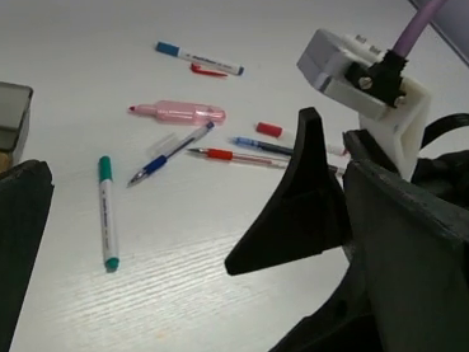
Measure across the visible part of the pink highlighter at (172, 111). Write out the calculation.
True size ≈ 11.6 cm
Edge pixels: (130, 106), (224, 118)
Size in the image = sqrt((224 - 130)^2 + (118 - 106)^2) = 95 px
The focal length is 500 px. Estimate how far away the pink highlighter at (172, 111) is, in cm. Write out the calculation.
Distance from the camera = focal length * true size / size in the image = 500 * 11.6 / 95 = 61.1 cm
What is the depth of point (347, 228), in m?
0.329
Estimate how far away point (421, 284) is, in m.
0.098
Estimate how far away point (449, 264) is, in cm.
8.6
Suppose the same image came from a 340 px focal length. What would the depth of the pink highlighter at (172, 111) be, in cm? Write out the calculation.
Distance from the camera = focal length * true size / size in the image = 340 * 11.6 / 95 = 41.5 cm
